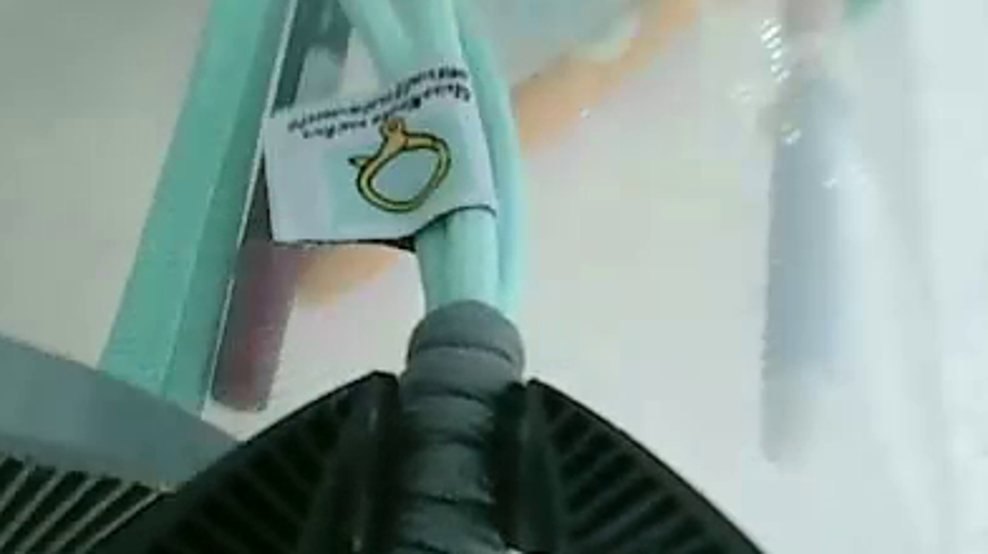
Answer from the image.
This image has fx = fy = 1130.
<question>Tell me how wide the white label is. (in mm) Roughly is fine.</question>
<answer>The white label: about 21 mm.</answer>
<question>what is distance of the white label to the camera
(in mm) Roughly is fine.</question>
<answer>Roughly 153 mm.</answer>
